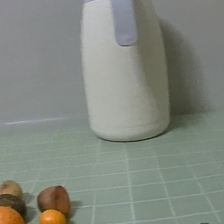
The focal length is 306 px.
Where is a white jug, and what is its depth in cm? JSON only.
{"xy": [125, 59], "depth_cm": 40.0}
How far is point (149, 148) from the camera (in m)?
0.42
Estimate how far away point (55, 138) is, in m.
0.51
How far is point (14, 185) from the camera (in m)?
0.31
